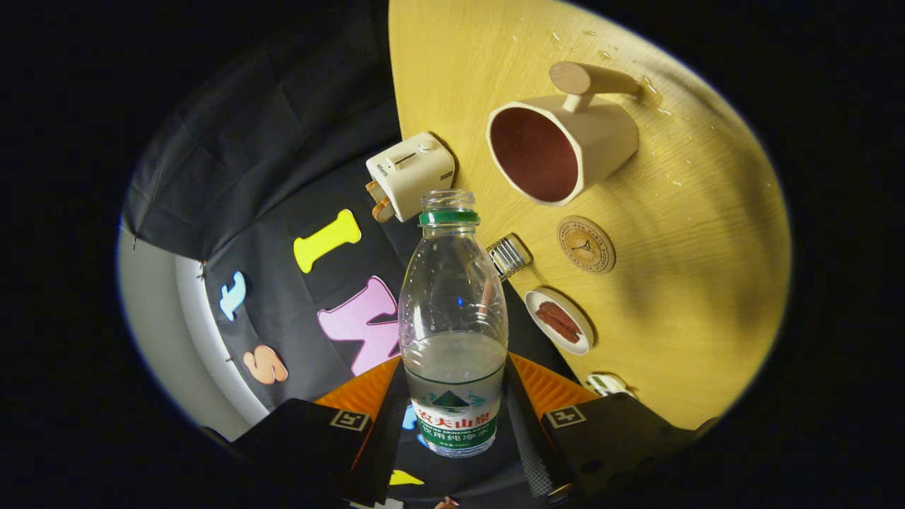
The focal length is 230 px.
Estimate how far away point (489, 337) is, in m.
0.11
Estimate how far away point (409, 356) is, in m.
0.11
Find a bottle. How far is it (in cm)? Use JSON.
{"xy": [454, 320], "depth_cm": 10.3}
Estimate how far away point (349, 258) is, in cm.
72.5
